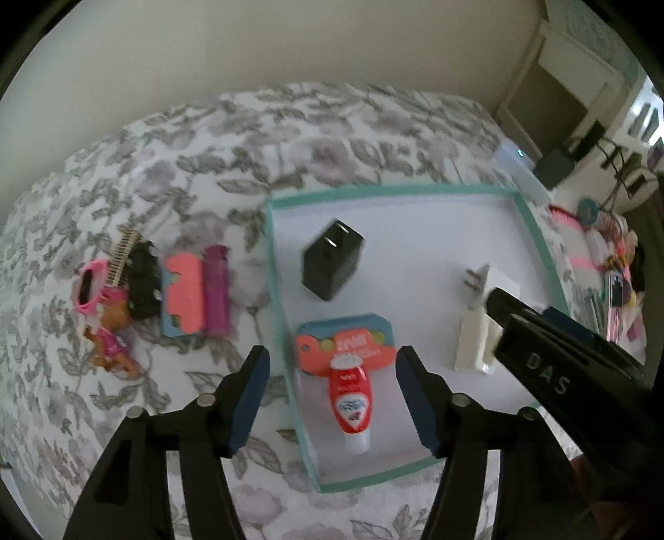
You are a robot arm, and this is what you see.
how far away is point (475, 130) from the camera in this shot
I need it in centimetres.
About 31.8 cm from the camera.

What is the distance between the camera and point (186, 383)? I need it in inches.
About 7.0 in from the camera.

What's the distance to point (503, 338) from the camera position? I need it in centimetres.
Around 8.7 cm.

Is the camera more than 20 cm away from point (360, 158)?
yes

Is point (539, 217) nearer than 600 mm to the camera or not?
yes

